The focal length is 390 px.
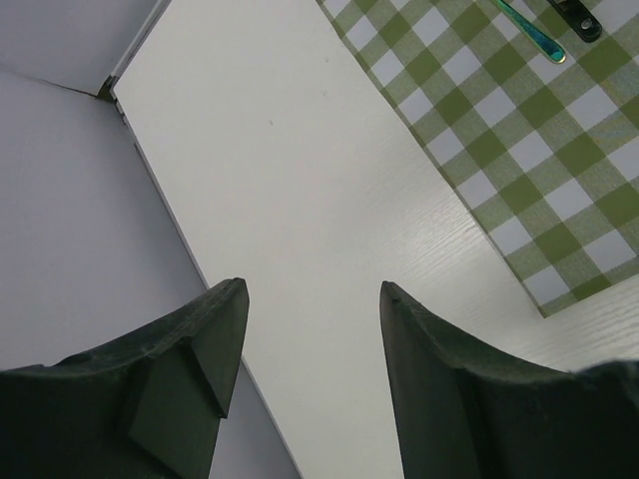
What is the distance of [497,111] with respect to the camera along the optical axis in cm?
32.5

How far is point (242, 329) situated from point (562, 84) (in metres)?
0.309

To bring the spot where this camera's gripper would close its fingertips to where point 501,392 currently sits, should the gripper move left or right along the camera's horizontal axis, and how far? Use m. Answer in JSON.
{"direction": "right", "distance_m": 0.025}

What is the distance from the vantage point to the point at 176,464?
0.273ft

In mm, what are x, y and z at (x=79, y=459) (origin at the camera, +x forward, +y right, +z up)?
(56, -35, -31)

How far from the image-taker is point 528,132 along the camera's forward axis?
314 millimetres

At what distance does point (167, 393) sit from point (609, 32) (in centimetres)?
36.8

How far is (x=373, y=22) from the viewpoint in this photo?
1.227 ft

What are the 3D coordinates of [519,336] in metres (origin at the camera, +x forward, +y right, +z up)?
(0.324, 0.163, -0.078)

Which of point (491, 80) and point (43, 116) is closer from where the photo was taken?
point (491, 80)

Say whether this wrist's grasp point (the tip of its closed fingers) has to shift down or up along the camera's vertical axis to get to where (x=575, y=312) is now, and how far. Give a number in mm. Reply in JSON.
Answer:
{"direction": "down", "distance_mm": 38}

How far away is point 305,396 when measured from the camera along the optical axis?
0.435 meters

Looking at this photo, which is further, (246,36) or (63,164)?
(63,164)

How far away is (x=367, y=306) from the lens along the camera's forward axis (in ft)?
1.287

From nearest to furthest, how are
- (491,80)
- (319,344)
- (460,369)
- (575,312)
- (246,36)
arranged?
(460,369) → (575,312) → (491,80) → (319,344) → (246,36)

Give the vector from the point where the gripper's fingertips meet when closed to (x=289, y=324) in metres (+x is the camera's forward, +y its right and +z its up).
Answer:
(0.292, -0.035, -0.076)

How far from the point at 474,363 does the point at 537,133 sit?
30.0 centimetres

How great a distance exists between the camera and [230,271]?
483 mm

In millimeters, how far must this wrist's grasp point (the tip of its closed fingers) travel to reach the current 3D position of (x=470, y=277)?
234

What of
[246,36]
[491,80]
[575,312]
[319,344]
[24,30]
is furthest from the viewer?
[24,30]

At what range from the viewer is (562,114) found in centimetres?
30.1

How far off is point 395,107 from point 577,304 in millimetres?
229

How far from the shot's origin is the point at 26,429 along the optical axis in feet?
0.151

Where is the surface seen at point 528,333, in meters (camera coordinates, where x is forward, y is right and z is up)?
(0.320, 0.169, -0.075)

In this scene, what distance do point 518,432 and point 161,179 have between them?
563mm

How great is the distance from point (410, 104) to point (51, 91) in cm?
52.0

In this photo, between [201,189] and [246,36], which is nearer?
[246,36]
